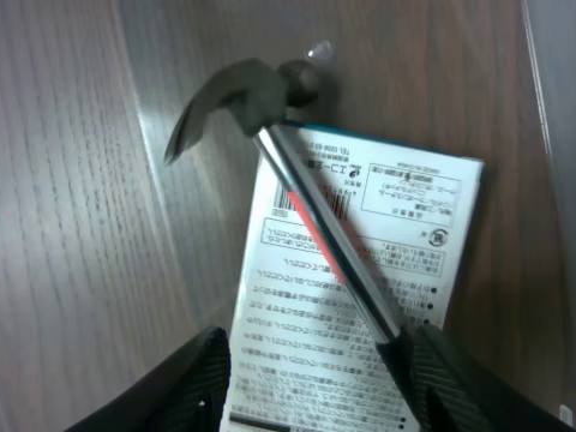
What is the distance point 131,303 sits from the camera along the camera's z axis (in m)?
0.18

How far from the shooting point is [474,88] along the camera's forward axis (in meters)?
0.15

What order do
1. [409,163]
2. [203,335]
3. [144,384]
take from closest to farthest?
[144,384], [203,335], [409,163]

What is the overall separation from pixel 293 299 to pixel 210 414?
58mm

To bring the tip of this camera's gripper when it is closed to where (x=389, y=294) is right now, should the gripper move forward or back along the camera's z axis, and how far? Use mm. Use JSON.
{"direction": "forward", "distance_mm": 41}

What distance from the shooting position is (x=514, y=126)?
150 millimetres

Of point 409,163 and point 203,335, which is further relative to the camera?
point 409,163

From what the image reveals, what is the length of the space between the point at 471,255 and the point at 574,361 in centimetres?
6.5

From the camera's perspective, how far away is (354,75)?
15.5 cm

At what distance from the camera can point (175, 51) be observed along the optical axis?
163mm

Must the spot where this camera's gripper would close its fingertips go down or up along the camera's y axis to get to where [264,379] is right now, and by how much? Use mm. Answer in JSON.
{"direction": "down", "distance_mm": 26}

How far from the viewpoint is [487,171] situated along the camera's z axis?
15.3 cm

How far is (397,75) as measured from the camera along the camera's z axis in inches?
6.03

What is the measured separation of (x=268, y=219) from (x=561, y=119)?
0.12m

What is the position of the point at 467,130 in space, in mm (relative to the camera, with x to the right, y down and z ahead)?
(73, -35, 152)

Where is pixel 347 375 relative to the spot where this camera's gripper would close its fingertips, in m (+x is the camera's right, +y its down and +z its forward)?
(0.015, 0.023, 0.045)

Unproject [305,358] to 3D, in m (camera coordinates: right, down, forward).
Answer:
(0.007, 0.051, 0.141)

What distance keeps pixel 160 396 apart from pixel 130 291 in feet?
0.41

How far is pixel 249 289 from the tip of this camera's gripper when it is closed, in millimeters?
51

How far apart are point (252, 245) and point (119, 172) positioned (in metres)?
0.07

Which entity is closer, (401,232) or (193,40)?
(401,232)

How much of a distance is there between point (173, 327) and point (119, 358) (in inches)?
1.18

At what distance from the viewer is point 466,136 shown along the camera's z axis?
0.500 feet

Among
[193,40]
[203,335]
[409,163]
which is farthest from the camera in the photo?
[193,40]

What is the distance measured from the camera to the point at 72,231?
0.18 m

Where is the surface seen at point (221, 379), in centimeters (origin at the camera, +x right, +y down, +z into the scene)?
(-1.5, 3.8, 9.2)
